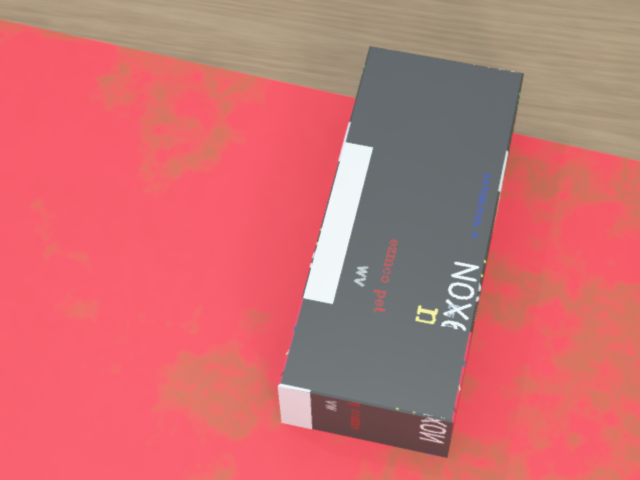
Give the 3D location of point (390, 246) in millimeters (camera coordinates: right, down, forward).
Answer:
(28, 3, 571)

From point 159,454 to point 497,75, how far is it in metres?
0.213

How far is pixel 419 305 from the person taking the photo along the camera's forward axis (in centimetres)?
55.8

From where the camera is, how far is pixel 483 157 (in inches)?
23.26

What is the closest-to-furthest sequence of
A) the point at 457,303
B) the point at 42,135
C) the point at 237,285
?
the point at 457,303, the point at 237,285, the point at 42,135

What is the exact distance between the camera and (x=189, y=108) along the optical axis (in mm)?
652

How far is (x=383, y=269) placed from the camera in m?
0.566

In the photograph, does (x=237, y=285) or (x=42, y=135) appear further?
(x=42, y=135)

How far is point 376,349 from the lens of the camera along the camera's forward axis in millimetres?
549

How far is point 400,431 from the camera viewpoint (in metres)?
0.553

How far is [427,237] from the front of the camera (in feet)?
1.879

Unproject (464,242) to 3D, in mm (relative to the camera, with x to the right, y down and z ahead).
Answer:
(58, 1, 571)

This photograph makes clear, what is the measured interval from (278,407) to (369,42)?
0.623 feet

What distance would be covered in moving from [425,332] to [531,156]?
0.123 m

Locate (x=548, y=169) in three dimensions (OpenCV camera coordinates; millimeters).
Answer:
(101, -31, 632)

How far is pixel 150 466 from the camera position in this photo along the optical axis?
56.7 cm

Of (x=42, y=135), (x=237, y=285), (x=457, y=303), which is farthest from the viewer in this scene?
(x=42, y=135)

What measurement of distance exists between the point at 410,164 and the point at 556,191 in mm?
76

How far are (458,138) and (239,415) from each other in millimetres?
146

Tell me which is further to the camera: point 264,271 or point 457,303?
point 264,271

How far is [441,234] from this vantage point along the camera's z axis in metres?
0.573

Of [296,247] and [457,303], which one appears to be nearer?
[457,303]

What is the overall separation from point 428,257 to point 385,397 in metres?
0.063
